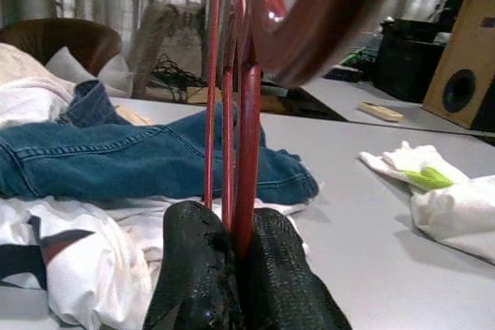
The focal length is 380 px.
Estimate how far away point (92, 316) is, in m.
0.259
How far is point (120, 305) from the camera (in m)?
0.263
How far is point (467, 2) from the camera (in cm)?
97.7
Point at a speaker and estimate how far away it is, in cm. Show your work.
Pixel: (464, 92)
Endpoints: (461, 6), (461, 125)
Apparent span = 125 - 6 = 119 px
Real span ≈ 31.6 cm
Distance from the camera = focal length * real span / apparent span = 380 * 31.6 / 119 = 100.9 cm
